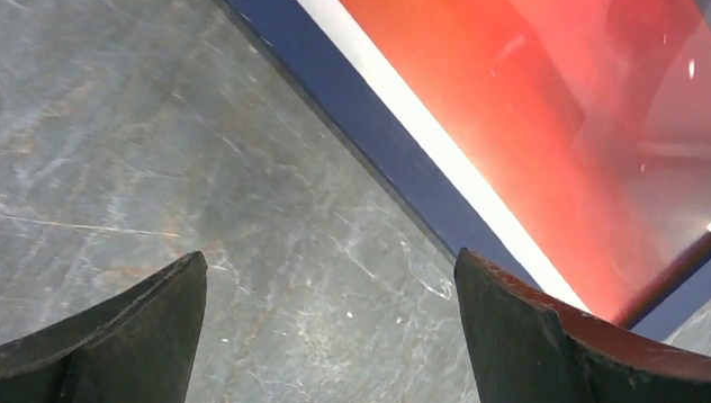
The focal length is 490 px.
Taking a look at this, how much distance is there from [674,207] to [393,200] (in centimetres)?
15.6

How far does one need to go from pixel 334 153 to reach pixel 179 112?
0.072 metres

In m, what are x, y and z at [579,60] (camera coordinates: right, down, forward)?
(0.109, -0.069, 0.240)

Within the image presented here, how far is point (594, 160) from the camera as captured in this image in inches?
9.91

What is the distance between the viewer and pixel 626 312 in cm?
26.7

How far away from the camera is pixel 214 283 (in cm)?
23.2

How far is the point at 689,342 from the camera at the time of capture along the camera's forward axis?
28.6cm

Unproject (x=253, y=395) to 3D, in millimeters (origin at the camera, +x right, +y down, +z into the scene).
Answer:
(-52, 99, 247)

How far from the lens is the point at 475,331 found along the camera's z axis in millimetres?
132

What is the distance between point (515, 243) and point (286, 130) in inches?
5.12

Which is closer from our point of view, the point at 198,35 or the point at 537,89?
the point at 198,35

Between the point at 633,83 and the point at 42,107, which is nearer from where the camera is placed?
the point at 42,107

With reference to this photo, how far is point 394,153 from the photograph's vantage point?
231mm

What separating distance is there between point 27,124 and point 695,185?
0.331 meters

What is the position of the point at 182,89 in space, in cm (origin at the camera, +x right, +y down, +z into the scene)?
(-7.6, -4.9, 21.2)

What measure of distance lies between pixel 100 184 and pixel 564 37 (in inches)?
8.90

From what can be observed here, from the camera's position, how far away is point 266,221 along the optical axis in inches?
9.06

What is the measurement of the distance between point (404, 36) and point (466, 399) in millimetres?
193

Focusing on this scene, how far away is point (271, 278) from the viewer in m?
0.236

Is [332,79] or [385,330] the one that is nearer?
[332,79]

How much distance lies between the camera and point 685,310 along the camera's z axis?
0.884 feet
